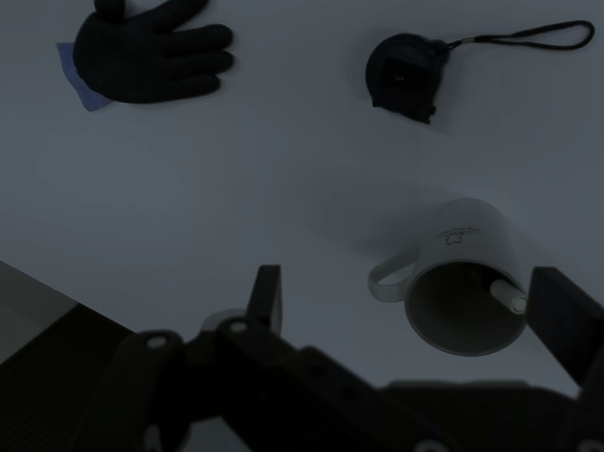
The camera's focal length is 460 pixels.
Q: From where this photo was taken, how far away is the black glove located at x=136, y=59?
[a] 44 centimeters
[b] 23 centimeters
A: a
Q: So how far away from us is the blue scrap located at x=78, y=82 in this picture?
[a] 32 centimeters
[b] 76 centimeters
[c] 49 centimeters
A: c
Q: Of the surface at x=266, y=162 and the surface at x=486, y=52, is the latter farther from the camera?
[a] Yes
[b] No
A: b
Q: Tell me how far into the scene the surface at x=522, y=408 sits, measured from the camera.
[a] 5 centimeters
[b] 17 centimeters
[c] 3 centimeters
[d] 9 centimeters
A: d
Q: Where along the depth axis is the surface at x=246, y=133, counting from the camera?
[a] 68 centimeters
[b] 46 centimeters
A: b
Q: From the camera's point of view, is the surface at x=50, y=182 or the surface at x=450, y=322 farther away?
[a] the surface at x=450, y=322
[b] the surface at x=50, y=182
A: b
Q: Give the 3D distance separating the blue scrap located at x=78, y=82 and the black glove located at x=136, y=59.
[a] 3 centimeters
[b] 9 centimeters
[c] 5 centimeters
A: b
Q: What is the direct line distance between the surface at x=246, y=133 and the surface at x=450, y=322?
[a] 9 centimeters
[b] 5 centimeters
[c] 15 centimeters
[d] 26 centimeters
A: d
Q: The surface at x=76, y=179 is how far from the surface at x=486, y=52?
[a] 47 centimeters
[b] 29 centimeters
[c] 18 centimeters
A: a
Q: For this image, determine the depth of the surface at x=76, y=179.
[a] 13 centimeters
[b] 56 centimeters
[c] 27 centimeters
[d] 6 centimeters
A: b
